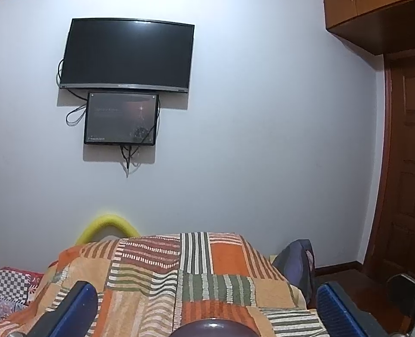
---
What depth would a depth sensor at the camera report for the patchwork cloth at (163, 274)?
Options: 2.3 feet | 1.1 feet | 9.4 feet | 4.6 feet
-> 2.3 feet
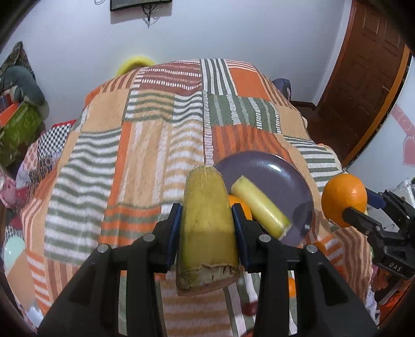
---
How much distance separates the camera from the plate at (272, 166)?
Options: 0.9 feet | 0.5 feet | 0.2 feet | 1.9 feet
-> 0.9 feet
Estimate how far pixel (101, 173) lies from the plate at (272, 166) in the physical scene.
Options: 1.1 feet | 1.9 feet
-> 1.1 feet
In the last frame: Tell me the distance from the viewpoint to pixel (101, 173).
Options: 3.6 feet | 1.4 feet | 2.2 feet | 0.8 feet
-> 0.8 feet
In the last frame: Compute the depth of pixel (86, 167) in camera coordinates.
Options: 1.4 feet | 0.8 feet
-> 0.8 feet
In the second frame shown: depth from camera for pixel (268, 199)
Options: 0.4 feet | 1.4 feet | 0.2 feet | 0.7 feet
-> 0.7 feet
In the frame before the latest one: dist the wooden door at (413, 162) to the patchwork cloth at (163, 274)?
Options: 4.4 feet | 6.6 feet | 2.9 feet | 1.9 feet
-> 6.6 feet
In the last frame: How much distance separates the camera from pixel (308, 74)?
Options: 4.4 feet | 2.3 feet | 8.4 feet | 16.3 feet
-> 4.4 feet
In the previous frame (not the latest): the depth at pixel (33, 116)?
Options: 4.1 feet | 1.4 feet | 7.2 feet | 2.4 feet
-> 4.1 feet
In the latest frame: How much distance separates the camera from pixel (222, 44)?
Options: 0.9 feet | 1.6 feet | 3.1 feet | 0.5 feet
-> 3.1 feet
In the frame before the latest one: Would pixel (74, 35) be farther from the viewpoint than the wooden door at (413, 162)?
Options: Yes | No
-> No
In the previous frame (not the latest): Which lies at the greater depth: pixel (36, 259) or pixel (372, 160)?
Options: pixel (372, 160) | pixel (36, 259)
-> pixel (372, 160)
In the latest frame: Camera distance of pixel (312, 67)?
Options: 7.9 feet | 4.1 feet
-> 4.1 feet
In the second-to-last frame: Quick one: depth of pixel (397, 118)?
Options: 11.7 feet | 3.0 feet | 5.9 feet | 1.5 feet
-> 5.9 feet
